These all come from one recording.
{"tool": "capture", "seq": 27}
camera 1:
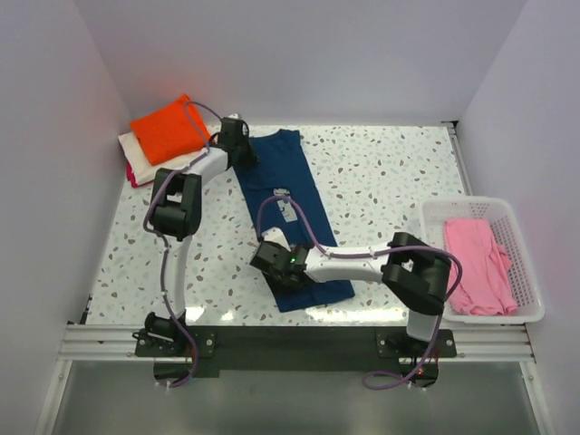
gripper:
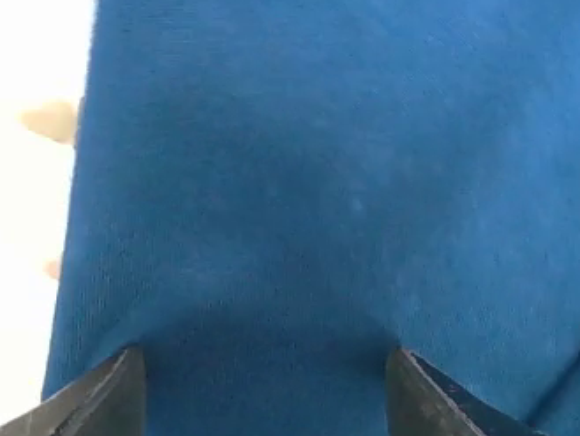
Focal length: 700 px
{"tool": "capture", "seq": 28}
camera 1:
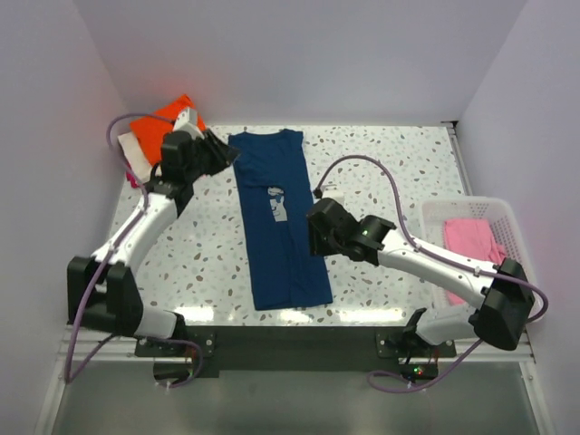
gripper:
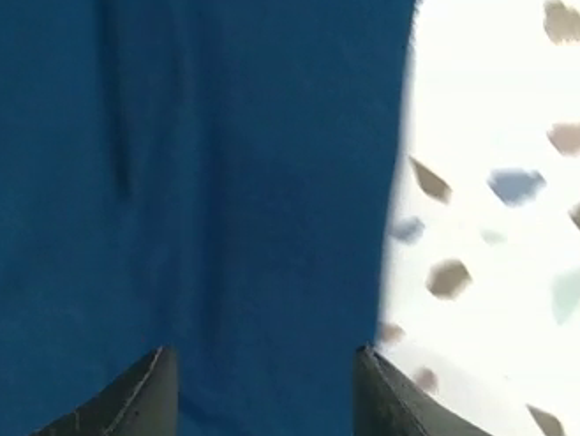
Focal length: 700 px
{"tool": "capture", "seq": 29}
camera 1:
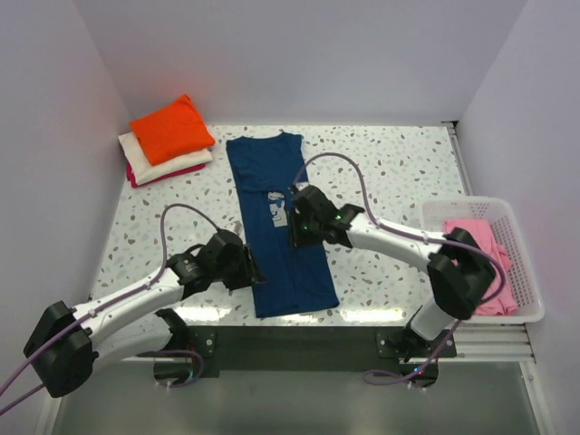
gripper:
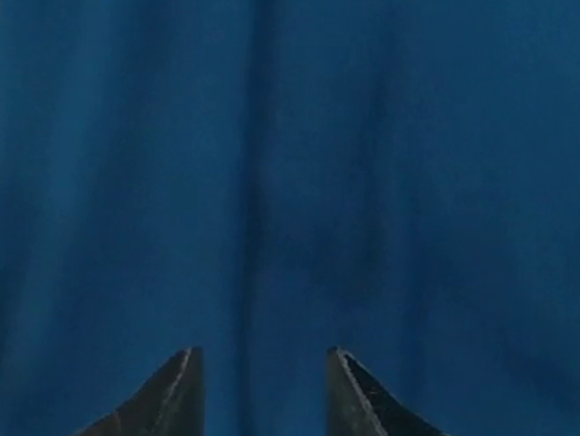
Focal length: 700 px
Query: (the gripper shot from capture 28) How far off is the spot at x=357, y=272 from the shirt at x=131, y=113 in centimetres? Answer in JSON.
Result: {"value_cm": 10}
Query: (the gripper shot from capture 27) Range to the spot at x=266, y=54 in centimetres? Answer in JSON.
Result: {"value_cm": 13}
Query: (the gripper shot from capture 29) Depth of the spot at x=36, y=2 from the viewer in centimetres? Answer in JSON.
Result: {"value_cm": 22}
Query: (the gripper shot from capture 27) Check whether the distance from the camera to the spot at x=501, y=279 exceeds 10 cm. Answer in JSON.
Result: {"value": true}
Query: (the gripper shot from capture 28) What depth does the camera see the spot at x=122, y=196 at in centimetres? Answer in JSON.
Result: {"value_cm": 27}
